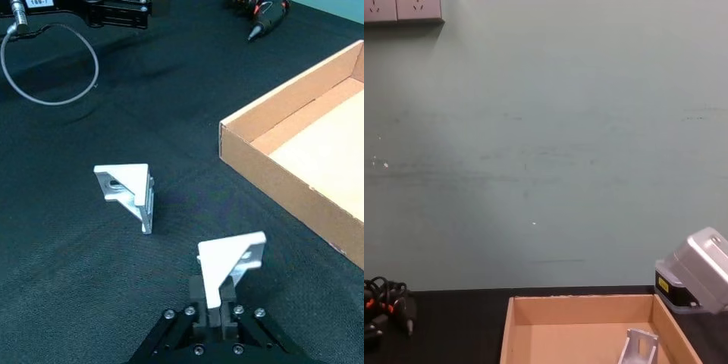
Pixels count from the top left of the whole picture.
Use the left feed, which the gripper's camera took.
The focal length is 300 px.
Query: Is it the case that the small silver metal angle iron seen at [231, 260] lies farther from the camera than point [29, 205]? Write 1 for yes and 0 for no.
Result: 0
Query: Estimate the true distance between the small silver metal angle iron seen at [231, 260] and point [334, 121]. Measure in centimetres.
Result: About 20 cm apart.
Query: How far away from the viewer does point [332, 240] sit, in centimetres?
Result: The depth is 20 cm.
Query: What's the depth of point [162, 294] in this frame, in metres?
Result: About 0.19 m.
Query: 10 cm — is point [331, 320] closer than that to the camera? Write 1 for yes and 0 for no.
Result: 0
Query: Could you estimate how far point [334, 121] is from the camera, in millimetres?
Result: The depth is 284 mm.
